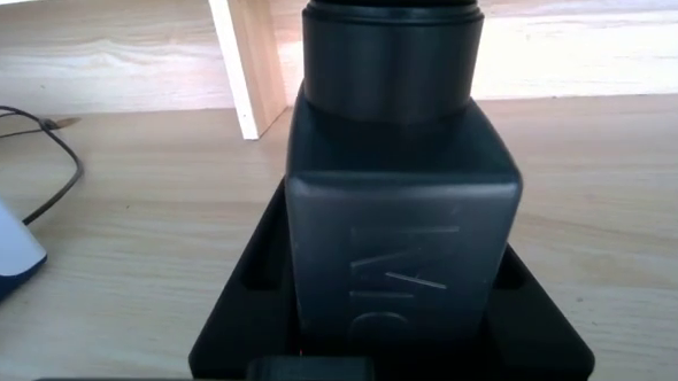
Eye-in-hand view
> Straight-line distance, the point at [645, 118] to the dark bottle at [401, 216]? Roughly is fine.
16in
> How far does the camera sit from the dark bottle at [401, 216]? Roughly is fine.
2in
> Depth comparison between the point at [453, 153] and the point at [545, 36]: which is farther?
the point at [545, 36]
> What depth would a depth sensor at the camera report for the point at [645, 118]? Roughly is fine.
14in
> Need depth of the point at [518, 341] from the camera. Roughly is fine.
3in
